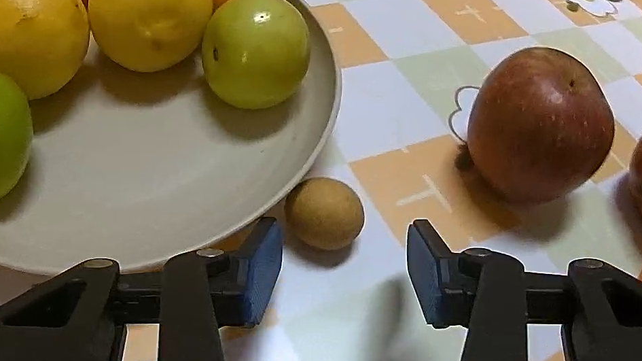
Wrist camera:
distance from camera to the green apple at column 255, row 47? I need it in cm. 19.2 cm.
Before the grasp: does the small yellow fruit at column 323, row 210 fit within a 5 cm grip aperture? Write 1 for yes and 0 for no. 1
Give me the range from the camera to the beige plate. I need it in cm. 18.8 cm.
